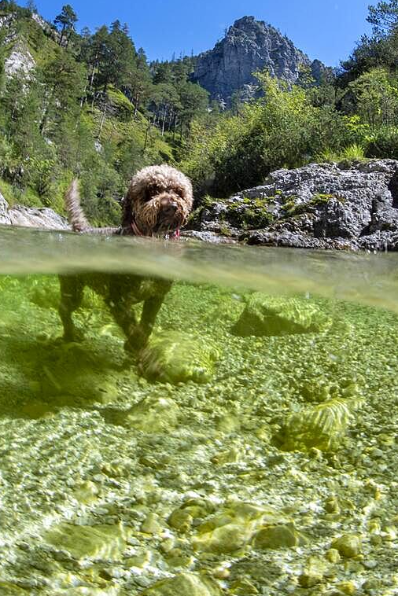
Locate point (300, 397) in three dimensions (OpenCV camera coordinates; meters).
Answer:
(0.44, 0.44, 2.13)

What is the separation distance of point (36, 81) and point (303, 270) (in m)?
70.9

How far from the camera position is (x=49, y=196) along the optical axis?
54.1m

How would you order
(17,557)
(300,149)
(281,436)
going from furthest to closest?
(300,149)
(281,436)
(17,557)

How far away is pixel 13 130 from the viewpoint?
54.2 m

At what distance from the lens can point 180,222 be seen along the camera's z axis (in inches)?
251

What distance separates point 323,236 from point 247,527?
14.0 metres

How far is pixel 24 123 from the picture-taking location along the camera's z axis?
2150 inches

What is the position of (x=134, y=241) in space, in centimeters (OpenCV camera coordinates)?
(-83, -72, 631)

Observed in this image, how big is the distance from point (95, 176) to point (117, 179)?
3.24 metres

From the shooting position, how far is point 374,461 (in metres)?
1.61

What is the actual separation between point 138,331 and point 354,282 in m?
2.91

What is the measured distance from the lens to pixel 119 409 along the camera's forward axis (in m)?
2.03

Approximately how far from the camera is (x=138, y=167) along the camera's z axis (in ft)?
231

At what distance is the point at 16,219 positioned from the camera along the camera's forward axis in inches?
1103

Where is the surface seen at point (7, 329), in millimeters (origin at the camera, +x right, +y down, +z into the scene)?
(-1056, 171, 2707)

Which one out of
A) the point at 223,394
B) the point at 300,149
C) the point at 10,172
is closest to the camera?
the point at 223,394

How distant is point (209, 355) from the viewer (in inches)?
101

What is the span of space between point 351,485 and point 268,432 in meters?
0.43

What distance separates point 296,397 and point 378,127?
23163 mm

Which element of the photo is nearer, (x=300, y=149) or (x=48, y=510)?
(x=48, y=510)

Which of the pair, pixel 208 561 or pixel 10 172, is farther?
pixel 10 172

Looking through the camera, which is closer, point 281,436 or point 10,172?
point 281,436
